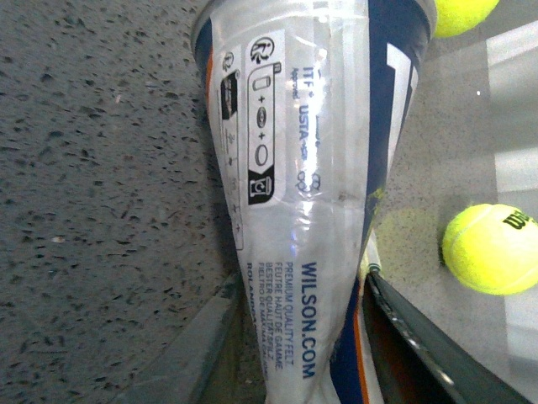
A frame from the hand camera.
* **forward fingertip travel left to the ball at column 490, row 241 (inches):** 4
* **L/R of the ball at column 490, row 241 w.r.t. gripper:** right
